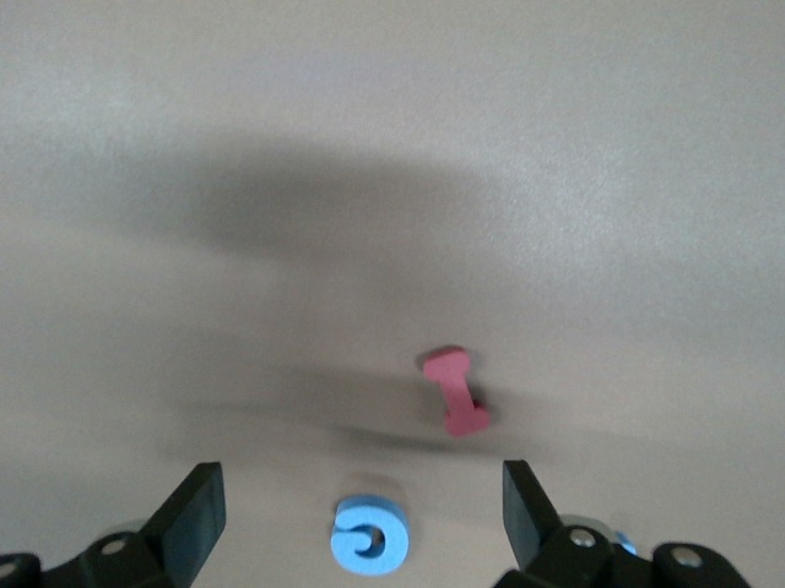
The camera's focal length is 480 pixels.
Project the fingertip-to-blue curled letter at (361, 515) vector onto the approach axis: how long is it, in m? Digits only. 0.015
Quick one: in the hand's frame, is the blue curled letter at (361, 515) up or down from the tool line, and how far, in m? down 0.026
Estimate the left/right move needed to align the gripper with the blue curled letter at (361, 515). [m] left 0.002
